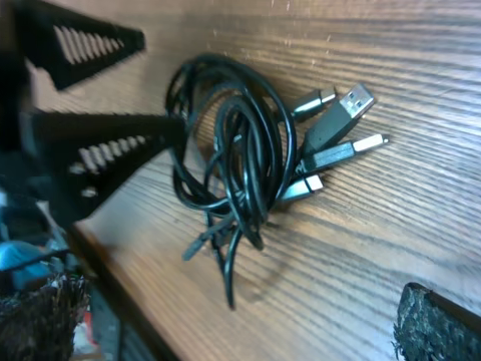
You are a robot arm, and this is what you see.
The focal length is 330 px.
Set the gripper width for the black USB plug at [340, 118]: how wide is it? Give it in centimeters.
1.5 centimeters
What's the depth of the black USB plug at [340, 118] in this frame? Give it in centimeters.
16.0 centimeters
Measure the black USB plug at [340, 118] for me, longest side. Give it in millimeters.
44 millimeters
